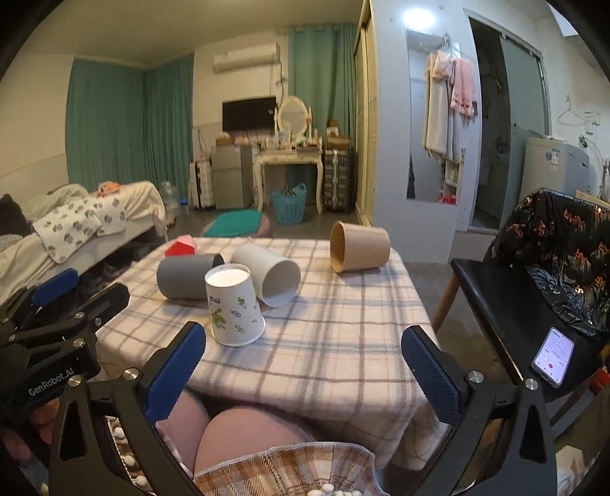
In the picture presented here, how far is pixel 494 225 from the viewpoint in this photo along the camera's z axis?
1.511 m

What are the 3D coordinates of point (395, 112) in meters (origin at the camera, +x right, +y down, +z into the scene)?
(0.532, -0.842, 1.115)

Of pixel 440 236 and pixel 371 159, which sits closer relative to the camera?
pixel 440 236

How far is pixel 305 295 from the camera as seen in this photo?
355mm

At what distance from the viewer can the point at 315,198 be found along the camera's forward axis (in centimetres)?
275.4

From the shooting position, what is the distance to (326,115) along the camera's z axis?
2454 millimetres

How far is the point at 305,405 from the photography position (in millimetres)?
196

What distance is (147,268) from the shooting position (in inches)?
17.08

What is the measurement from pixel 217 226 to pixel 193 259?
1.681 feet

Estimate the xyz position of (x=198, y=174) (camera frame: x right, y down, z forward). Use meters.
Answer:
(-1.350, -1.038, 2.640)

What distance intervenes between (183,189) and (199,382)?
3591 millimetres

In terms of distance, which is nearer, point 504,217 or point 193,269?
point 193,269

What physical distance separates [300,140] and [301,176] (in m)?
0.432

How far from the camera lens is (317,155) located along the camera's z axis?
2.345 meters

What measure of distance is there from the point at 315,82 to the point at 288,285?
2901 millimetres

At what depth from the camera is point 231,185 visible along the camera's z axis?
2656 millimetres

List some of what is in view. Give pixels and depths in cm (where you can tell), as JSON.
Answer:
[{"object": "plaid-clothed table", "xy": [343, 328], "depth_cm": 28.6}, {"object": "phone", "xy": [553, 357]}]

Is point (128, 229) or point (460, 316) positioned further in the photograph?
point (128, 229)
